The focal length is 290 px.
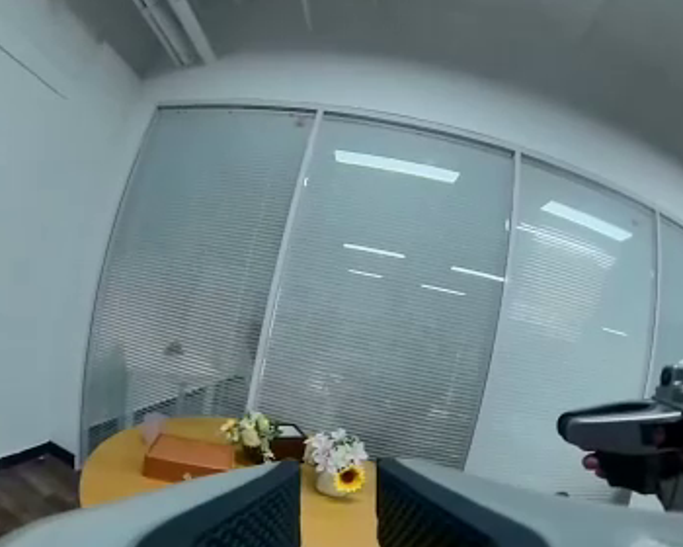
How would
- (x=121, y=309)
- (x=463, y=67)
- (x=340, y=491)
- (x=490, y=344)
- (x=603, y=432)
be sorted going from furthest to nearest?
(x=463, y=67)
(x=121, y=309)
(x=490, y=344)
(x=340, y=491)
(x=603, y=432)

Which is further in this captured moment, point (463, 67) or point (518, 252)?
point (463, 67)

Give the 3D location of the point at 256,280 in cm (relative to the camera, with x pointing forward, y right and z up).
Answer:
(146.5, -42.9, -2.9)

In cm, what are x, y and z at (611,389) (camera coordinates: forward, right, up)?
(124.2, 156.5, -61.7)

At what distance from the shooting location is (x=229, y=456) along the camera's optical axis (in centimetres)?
75.3

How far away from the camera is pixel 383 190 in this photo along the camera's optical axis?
152.6cm

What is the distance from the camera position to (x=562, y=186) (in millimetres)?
1503

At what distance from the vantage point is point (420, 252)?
145.0cm

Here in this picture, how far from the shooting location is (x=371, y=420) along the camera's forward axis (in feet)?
4.259

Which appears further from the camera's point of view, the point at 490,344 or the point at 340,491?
the point at 490,344

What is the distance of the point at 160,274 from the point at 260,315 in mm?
644

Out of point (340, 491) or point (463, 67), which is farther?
point (463, 67)

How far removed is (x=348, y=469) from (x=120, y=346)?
149.4 centimetres

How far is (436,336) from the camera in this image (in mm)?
1363

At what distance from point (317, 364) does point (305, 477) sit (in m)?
0.581

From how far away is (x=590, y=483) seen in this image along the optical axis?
44.35 inches

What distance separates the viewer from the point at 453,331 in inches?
53.70

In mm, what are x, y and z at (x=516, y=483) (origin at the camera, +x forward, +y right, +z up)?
(1175, 936, -1088)

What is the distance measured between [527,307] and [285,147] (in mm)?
1559

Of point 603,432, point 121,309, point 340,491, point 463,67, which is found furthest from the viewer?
point 463,67

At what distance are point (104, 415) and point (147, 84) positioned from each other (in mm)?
2251

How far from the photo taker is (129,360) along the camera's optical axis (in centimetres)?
142.7

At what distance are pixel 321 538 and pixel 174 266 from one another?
1.469m
